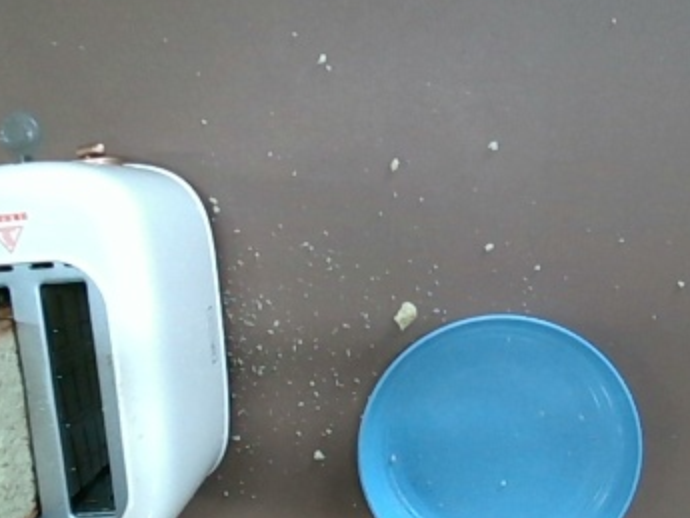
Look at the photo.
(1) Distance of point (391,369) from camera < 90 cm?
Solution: yes
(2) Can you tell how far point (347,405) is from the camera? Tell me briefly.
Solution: It's about 56.0 cm away.
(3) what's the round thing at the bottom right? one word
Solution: Plate
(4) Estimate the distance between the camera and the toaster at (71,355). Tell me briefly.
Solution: It's about 43.3 cm away.
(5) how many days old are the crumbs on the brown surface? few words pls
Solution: Can't tell from a photo
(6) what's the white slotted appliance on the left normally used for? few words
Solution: Toasting bread
